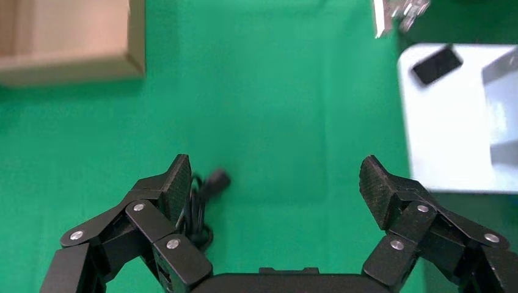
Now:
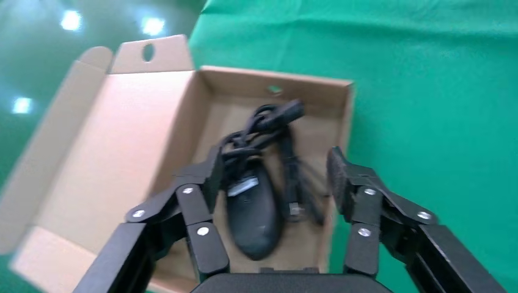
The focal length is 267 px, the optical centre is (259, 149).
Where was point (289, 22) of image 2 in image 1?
out of view
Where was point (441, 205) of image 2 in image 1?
out of view
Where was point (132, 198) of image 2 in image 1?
out of view
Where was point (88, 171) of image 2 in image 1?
out of view
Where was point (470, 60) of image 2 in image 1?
out of view
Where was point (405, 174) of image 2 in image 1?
out of view
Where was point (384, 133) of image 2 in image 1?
out of view
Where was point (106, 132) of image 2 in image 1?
out of view
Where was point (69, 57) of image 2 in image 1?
out of view
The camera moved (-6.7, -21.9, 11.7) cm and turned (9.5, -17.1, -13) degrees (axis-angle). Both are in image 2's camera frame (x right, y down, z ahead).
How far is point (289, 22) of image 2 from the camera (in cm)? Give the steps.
In image 1: out of view, so can't triangulate
Estimated depth ≈ 36.9 cm
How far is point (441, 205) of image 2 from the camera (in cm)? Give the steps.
In image 1: out of view, so can't triangulate
Estimated depth ≈ 26.1 cm
